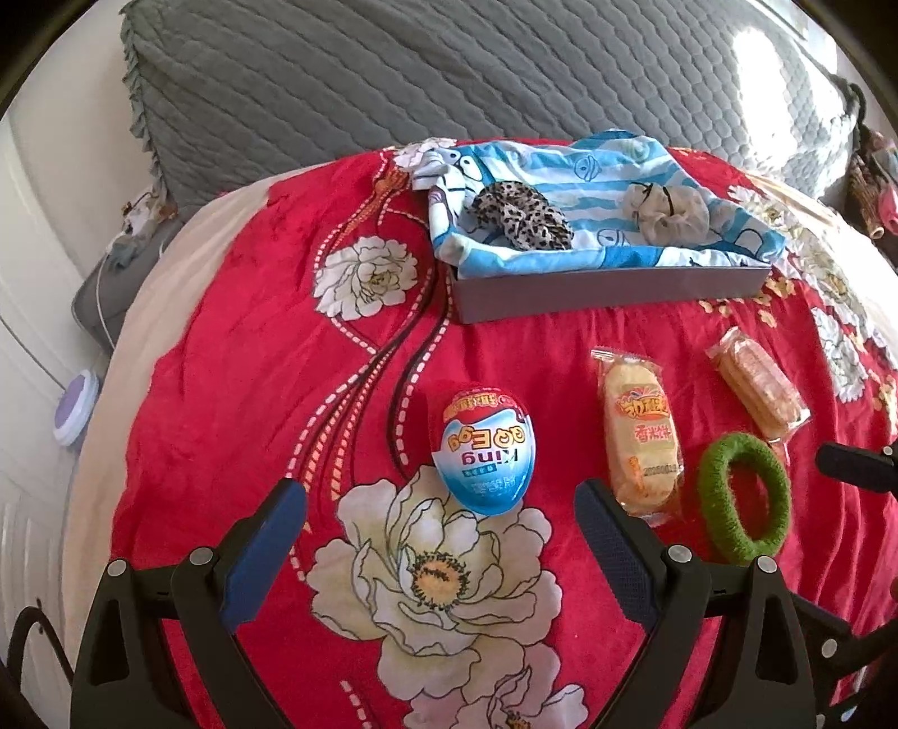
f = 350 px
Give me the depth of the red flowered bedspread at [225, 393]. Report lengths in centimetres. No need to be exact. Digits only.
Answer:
21
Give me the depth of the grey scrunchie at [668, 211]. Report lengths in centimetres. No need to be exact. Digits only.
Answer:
25
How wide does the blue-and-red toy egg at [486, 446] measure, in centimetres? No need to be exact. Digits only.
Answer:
4
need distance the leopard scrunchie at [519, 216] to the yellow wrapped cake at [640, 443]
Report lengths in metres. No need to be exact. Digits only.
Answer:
0.18
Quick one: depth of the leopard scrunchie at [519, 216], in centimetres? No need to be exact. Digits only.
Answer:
24
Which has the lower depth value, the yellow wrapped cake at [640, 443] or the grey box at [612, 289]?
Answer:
yellow wrapped cake
